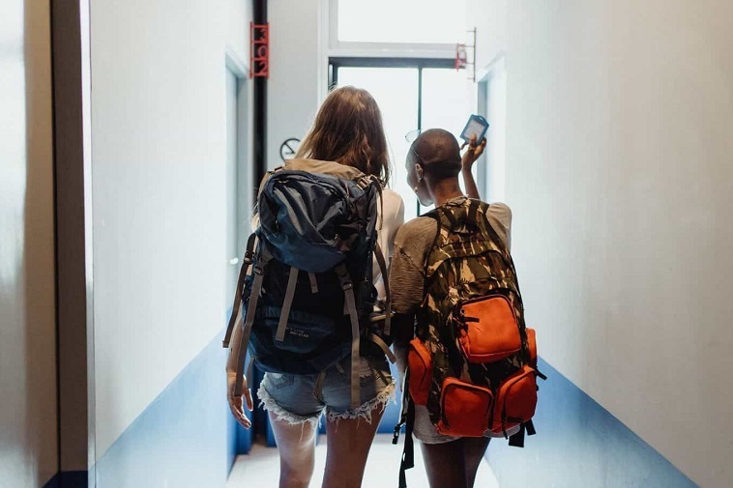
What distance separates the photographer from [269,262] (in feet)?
4.78

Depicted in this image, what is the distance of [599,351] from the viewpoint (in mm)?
1739

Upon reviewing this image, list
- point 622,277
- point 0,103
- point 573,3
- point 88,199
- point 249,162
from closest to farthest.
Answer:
point 0,103 → point 88,199 → point 622,277 → point 573,3 → point 249,162

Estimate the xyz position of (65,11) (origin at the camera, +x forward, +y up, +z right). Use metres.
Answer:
(1.20, 0.40, -0.52)

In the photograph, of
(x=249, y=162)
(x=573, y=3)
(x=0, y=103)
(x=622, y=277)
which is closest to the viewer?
(x=0, y=103)

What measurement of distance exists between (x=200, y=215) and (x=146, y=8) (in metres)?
0.87

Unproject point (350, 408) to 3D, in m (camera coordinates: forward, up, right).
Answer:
(1.53, -0.36, -0.04)

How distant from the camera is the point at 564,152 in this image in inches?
81.3

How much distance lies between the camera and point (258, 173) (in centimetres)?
388

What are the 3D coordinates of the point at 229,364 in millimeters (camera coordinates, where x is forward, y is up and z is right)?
(1638, -285, -323)

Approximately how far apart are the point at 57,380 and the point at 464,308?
2.69 feet

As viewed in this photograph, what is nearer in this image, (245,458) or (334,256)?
(334,256)

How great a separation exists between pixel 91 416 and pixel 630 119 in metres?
1.26

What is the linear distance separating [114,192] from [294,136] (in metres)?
2.51

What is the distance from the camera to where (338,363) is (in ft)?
4.94

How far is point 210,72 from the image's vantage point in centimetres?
254

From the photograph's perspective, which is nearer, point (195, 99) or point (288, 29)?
point (195, 99)

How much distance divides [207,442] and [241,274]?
1.24 meters

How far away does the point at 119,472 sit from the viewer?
142 cm

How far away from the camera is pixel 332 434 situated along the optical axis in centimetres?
157

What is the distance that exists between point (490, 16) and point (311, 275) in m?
2.22

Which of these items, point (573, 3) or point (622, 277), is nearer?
point (622, 277)

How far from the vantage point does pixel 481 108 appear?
3.83 metres
